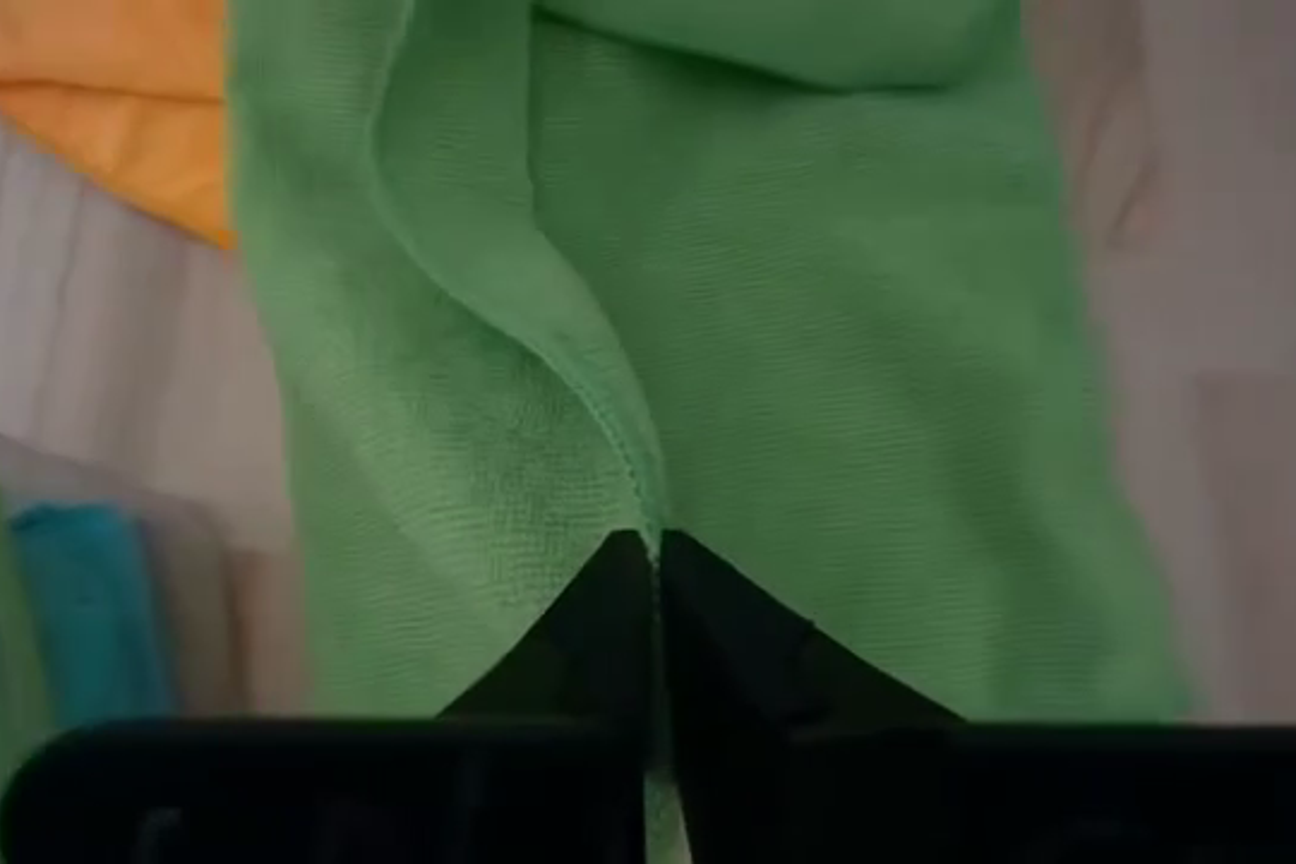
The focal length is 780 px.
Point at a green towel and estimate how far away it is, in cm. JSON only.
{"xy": [656, 236], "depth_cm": 22.3}
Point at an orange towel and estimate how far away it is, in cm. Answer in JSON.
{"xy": [94, 70], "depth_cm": 27.9}
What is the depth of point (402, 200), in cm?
17.2
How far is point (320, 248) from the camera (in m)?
0.174
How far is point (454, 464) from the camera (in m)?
0.147
